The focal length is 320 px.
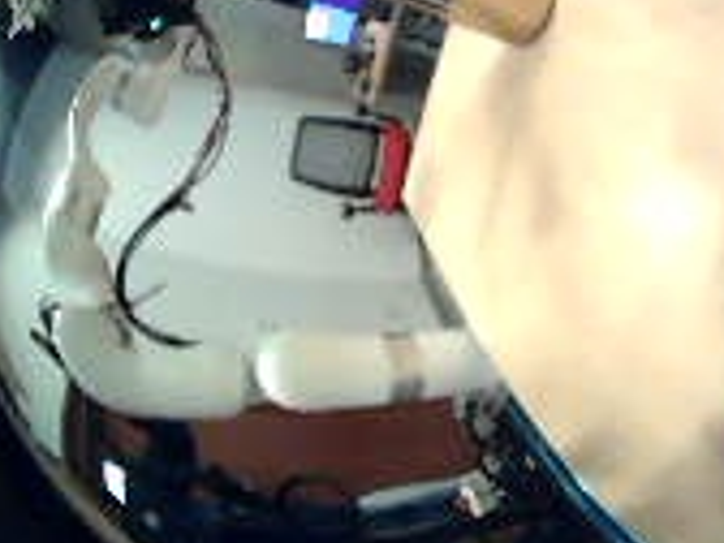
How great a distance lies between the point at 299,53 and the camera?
214.8cm

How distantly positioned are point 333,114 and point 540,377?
2505mm

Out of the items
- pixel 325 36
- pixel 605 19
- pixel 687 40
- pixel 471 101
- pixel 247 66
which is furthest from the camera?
pixel 247 66

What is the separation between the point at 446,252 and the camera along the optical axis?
21.13 inches

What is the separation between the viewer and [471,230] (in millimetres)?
446

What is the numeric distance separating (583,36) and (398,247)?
2.15 metres

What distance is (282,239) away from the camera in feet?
7.05

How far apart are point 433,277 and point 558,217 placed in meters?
2.01

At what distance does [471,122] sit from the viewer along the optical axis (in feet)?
1.43

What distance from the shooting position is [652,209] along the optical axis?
16.8cm

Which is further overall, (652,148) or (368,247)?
(368,247)

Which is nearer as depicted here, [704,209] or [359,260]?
[704,209]

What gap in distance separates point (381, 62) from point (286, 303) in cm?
141.0

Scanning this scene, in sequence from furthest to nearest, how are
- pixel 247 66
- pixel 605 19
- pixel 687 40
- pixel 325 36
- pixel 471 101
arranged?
pixel 247 66 > pixel 325 36 > pixel 471 101 > pixel 605 19 > pixel 687 40

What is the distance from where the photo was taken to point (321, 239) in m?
2.22

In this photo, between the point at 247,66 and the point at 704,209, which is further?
the point at 247,66

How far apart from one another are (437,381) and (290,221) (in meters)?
1.88

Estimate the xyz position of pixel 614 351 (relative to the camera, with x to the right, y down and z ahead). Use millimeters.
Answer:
(186, 84, 222)

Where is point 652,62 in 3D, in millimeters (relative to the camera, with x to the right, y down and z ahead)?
(209, -141, 135)

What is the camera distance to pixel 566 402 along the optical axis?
283 mm

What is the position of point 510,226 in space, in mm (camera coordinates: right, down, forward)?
(167, -44, 352)

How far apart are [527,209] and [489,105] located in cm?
17.9

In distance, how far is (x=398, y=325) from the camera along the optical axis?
7.104 feet
